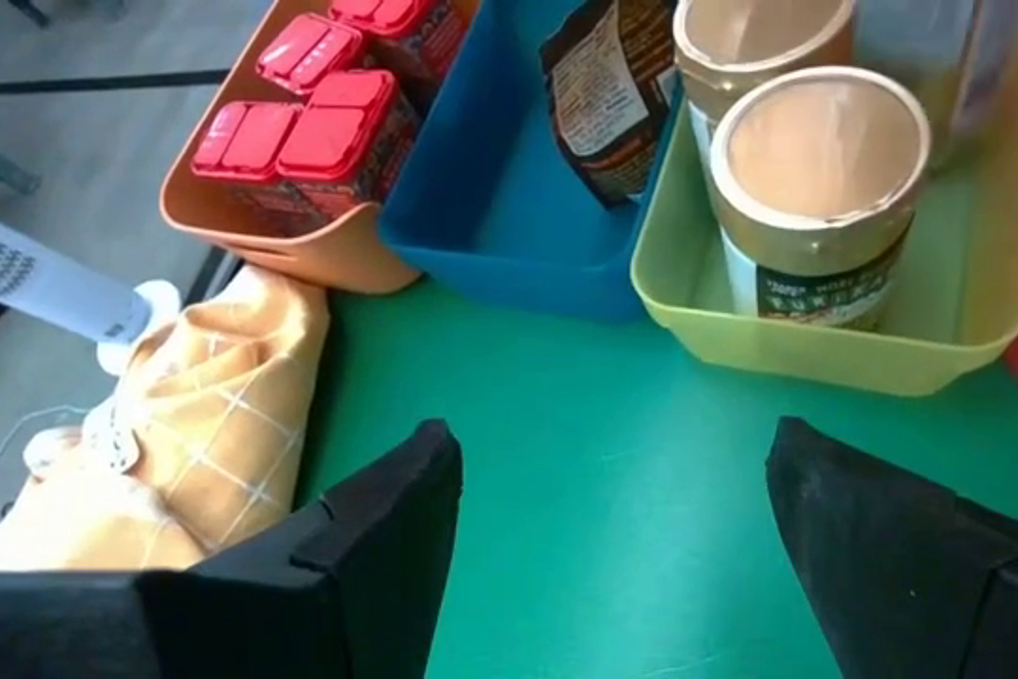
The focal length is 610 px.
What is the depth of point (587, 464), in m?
0.28
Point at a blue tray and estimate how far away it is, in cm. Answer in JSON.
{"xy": [498, 223], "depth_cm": 34.7}
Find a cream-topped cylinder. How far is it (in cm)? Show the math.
Pixel: (820, 149)
Edges: (797, 319), (832, 67)
Apparent size = √((832 − 797)² + (319 − 67)²) = 254 px
Actual size ≈ 7.8 cm
Distance = focal length × actual size ÷ apparent size = 610 × 7.8 ÷ 254 = 18.7 cm
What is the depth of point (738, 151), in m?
0.18
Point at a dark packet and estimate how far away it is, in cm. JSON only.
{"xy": [607, 53], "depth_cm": 24.9}
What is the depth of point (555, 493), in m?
0.28
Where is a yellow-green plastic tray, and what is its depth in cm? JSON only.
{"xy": [962, 300], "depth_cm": 24.8}
